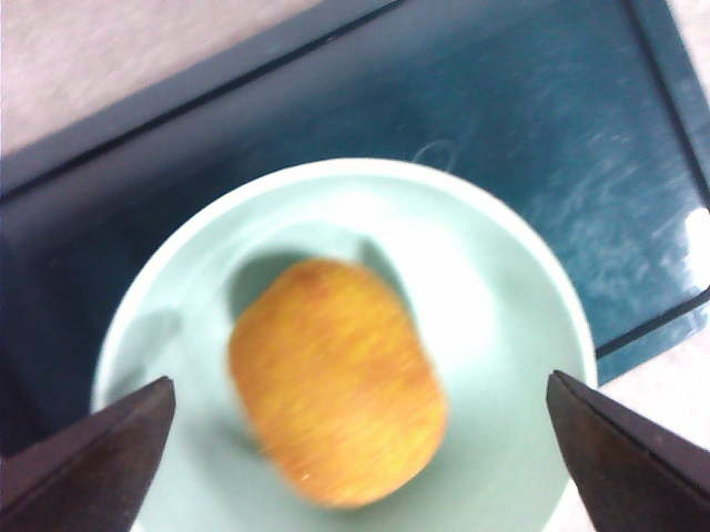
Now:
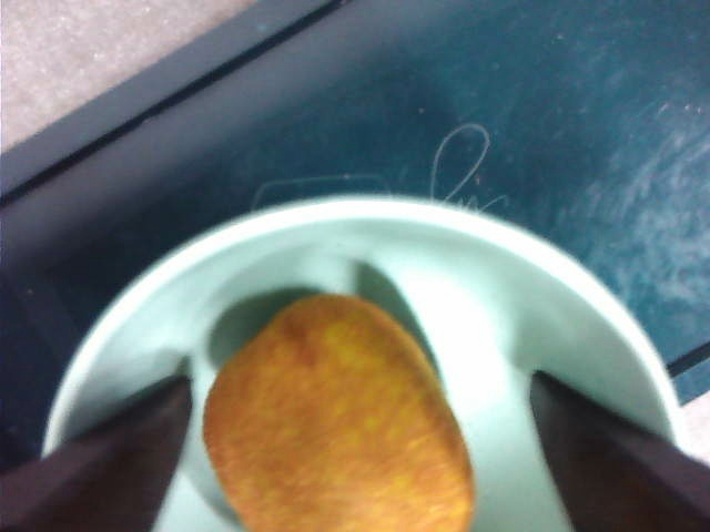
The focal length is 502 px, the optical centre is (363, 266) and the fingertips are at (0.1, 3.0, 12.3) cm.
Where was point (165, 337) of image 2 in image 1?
[187, 291]
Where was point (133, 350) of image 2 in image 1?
[161, 303]
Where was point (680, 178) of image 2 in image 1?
[608, 195]
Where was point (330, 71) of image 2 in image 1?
[324, 89]
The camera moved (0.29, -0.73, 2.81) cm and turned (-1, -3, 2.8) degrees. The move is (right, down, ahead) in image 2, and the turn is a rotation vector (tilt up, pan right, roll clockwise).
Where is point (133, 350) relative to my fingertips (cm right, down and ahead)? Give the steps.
Same point in image 1: (161, 303)
Lens distortion: small
Without the rotation = (161, 303) rotated by (1, 3, -2.8) degrees = (193, 303)
Disparity in x = 193 - 133 = 60 px
Pixels from centre = 193 - 363 = -170 px
Depth = (focal length * move right - pixels from centre * move ahead) / disparity = (502 * 0.29 - (-170) * 2.81) / 60 = (145.58 - (-477.7)) / 60 = 623.28 / 60 = 10.4 cm
Right of the camera = (x - centre x) * depth / focal length = (133 - 363) * 10.4 / 502 = -4.8 cm
Down from the camera = (y - centre y) * depth / focal length = (350 - 266) * 10.4 / 502 = 1.7 cm
From the fingertips = (right, down, depth) - fingertips = (-4.8, 1.7, 10.4) - (0.1, 3.0, 12.3) = (-4.9, -1.3, -1.9) cm
Between the fingers? no
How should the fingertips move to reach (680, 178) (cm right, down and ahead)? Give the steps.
Same point in image 1: (608, 195)
Lens distortion: small
Without the rotation = (608, 195) rotated by (1, 3, -2.8) degrees = (638, 171)
Disparity in x = 638 - 680 = -42 px
Pixels from centre = 638 - 363 = 275 px
Depth = (focal length * move right - pixels from centre * move ahead) / disparity = (502 * 0.29 - 275 * 2.81) / (-42) = (145.58 - 772.75) / (-42) = -627.17 / (-42) = 14.9 cm
Right of the camera = (x - centre x) * depth / focal length = (680 - 363) * 14.9 / 502 = 9.4 cm
Down from the camera = (y - centre y) * depth / focal length = (178 - 266) * 14.9 / 502 = -2.6 cm
From the fingertips = (right, down, depth) - fingertips = (9.4, -2.6, 14.9) - (0.1, 3.0, 12.3) = (9.3, -5.6, 2.6) cm
Between the fingers? no
